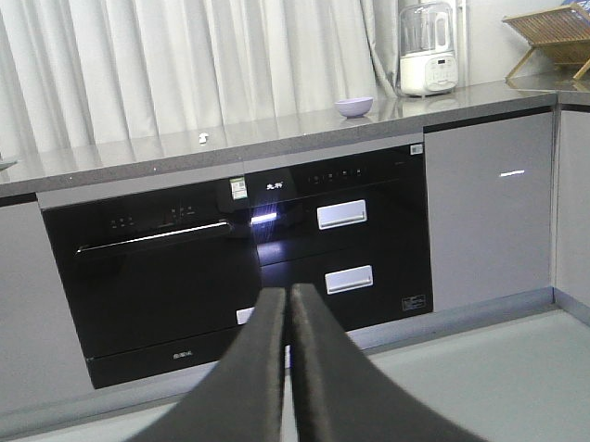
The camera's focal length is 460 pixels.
**distance camera the point at x=357, y=87
Report lengths in meters. No need to be exact. Return JSON.**
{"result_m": 2.0}

**Please determine how far apart the point at x=320, y=176 and the point at x=357, y=87 are. Report lengths in meters. No need to be exact. Return JSON.**
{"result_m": 0.8}

**Depth to the point at x=365, y=119, please. Report lengths in meters. No need to be exact. Return JSON.**
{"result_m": 1.5}

**What's the depth of the point at x=93, y=98 in this frame? Report lengths in meters. No need to be exact. Return JSON.**
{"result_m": 1.8}

**What depth would a depth sensor at the camera report for the point at x=320, y=176? Report lengths in meters. No need to be exact. Return JSON.**
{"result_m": 1.5}

